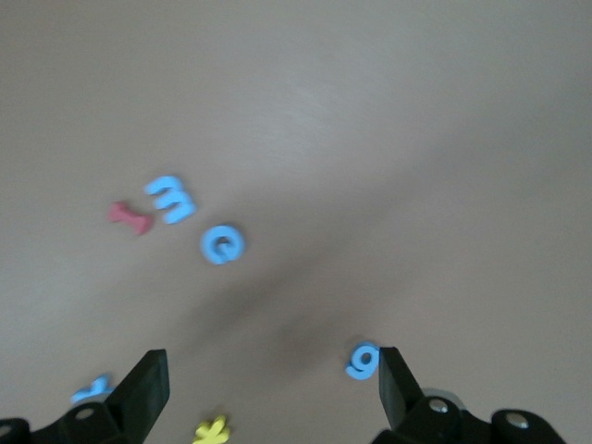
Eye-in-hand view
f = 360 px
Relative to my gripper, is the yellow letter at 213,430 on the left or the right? left
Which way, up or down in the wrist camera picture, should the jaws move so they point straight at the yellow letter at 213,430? down
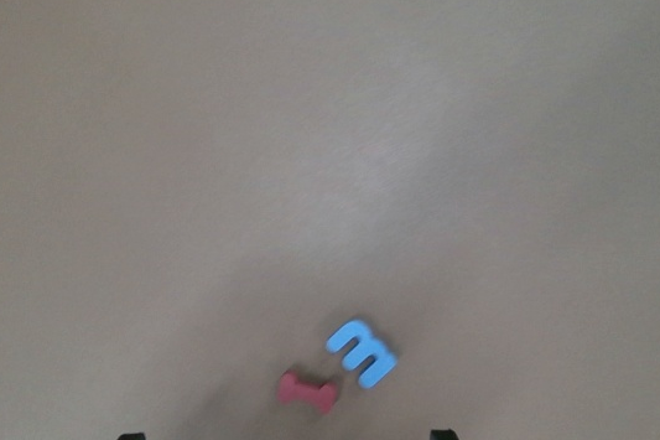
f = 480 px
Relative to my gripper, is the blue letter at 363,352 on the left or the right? right
